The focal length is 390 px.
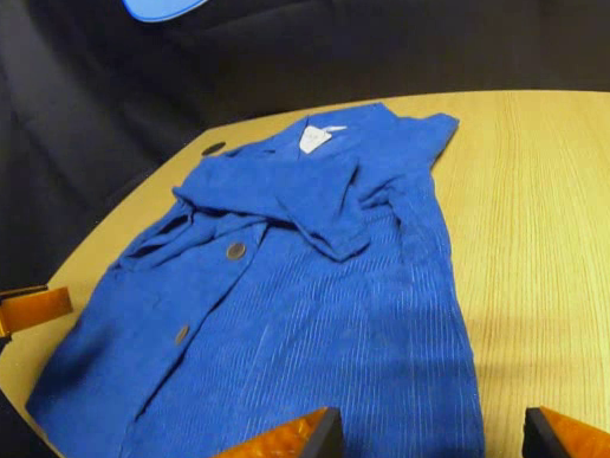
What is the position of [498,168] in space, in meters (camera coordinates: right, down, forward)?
(0.209, -0.081, 0.377)

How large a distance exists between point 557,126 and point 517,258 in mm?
299

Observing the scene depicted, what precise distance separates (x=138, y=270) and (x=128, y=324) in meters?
0.097

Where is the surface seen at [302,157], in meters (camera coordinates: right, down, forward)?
(-0.008, -0.122, 0.571)

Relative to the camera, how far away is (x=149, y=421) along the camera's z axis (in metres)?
0.256

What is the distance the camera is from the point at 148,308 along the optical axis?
0.381m

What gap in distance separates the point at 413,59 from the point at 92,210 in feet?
3.121

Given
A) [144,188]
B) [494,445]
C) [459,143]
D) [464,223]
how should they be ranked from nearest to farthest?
1. [494,445]
2. [464,223]
3. [459,143]
4. [144,188]

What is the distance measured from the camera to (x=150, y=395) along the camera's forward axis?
0.909 feet

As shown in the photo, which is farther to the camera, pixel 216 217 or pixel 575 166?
pixel 216 217

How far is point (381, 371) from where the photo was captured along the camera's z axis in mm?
221

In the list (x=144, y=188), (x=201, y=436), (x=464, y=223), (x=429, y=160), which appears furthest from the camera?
(x=144, y=188)

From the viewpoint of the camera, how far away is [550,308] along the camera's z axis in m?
0.214

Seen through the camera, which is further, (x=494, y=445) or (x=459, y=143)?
(x=459, y=143)

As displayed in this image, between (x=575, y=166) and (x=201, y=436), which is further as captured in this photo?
(x=575, y=166)

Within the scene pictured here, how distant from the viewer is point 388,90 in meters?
0.662

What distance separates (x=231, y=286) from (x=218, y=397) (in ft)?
0.409

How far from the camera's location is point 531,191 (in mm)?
326

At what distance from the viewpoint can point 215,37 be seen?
2.201 ft

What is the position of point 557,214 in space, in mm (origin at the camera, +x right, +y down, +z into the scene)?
(223, -19, 285)

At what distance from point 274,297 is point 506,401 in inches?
8.07

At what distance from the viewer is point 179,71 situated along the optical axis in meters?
0.774
